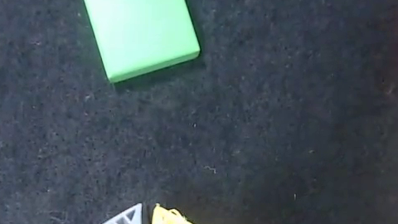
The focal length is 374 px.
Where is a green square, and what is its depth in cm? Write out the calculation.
Pixel: (140, 21)
Endpoints: (94, 36), (187, 7)
Apparent size = sqrt((187 - 94)**2 + (36 - 7)**2) = 97 px
True size ~ 3.9 cm
Depth = focal length * true size / apparent size = 374 * 3.9 / 97 = 15.0 cm
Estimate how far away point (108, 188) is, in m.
0.158
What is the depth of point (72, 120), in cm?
16.0
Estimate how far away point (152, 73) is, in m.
0.159
